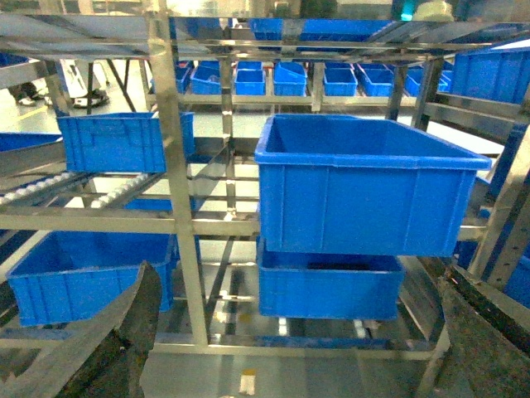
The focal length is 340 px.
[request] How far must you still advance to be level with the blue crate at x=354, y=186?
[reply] around 37.8 centimeters
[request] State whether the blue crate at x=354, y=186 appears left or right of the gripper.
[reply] right
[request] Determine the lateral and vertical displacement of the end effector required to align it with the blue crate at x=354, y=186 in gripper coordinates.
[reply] right 11.9 centimeters / down 16.2 centimeters
